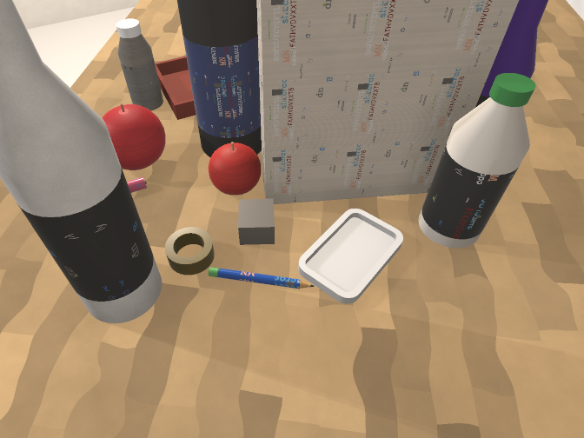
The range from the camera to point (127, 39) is 545 mm.
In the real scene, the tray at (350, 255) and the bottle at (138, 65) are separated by 387 mm, point to point.
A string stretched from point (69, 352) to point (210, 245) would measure 161 mm.
